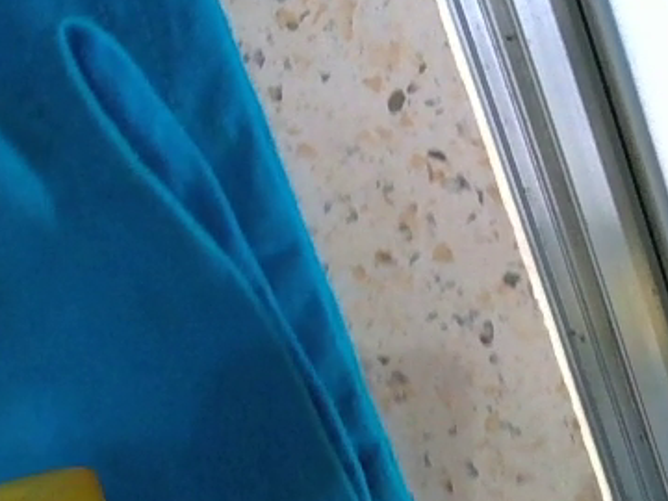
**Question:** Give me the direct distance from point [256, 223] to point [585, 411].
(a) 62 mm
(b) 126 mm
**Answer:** a

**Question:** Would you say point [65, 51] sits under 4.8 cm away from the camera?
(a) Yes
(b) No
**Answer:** b

